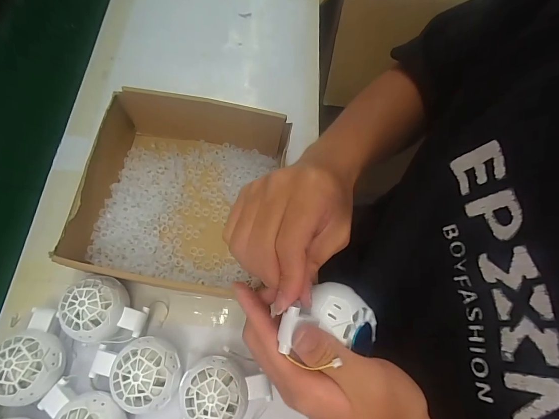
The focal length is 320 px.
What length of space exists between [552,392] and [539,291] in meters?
0.056

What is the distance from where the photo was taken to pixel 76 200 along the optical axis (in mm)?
302

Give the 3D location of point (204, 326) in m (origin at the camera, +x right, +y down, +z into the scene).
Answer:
(-0.082, 0.125, 0.339)

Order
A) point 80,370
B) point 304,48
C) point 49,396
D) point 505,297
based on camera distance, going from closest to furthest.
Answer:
point 505,297 < point 49,396 < point 80,370 < point 304,48

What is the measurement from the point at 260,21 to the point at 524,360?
20.47 inches

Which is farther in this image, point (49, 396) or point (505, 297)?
point (49, 396)

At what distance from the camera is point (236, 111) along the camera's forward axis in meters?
0.364

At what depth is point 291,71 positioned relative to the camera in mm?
521

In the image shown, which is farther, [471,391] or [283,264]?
[471,391]

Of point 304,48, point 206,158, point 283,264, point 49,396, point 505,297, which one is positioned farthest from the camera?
point 304,48

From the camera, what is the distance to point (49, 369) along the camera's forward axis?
0.270 meters

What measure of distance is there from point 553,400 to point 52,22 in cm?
69.3

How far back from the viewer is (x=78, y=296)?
280 millimetres

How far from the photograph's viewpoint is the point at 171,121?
386mm

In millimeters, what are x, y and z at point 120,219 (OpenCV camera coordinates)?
(-184, 11, 353)

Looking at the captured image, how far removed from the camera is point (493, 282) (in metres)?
0.241

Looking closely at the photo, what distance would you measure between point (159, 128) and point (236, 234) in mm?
252

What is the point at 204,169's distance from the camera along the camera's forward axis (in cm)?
40.1

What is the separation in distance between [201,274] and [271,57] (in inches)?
14.02

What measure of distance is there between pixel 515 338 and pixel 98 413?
1.048 feet

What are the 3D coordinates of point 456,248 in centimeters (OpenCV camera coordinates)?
(13.7, 3.1, 27.0)

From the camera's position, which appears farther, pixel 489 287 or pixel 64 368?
pixel 64 368

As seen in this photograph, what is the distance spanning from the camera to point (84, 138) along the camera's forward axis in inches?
16.06
